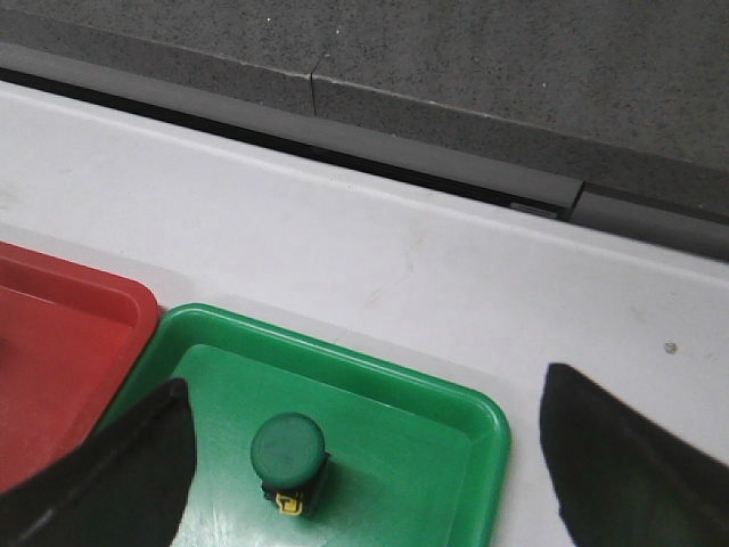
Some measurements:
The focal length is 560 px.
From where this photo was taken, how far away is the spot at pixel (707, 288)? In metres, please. 0.435
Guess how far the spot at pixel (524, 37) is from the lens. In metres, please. 0.458
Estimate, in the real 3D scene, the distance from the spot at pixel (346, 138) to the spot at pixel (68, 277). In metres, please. 0.245
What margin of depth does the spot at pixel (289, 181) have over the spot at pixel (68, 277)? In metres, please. 0.098
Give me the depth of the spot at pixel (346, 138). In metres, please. 0.490
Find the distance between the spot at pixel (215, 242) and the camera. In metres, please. 0.461
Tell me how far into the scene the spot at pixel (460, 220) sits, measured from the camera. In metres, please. 0.474
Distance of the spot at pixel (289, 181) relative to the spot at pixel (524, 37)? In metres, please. 0.231
